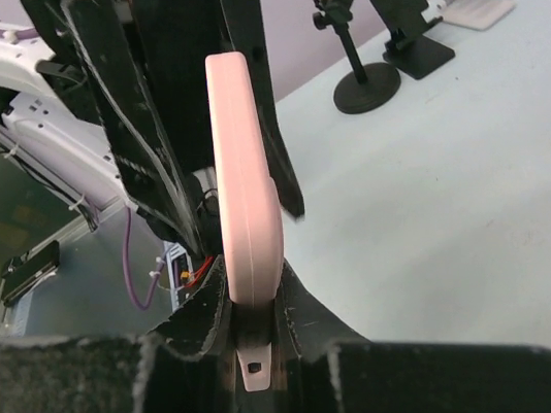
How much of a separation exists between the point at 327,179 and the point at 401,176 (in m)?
0.111

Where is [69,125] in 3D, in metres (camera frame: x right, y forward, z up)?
(-0.255, 0.490, 0.101)

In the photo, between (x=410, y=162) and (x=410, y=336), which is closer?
(x=410, y=336)

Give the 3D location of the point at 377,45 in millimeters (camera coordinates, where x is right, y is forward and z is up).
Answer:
(189, 764, 300)

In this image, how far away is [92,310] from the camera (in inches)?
27.10

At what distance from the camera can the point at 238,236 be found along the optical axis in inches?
3.32

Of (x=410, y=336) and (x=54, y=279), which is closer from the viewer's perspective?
(x=410, y=336)

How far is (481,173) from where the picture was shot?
1.594 feet

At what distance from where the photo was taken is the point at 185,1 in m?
0.194

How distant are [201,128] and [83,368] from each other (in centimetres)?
20.3

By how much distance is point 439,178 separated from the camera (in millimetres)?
510

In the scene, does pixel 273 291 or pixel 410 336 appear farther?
pixel 410 336

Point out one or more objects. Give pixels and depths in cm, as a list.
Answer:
- case (246, 194): 8.8 cm
- round-base black stand (370, 83): 68.1 cm

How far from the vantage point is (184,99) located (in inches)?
8.45

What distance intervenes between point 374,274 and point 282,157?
32.2cm

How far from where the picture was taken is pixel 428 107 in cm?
59.7

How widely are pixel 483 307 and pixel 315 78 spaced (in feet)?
1.808

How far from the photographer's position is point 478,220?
449 mm
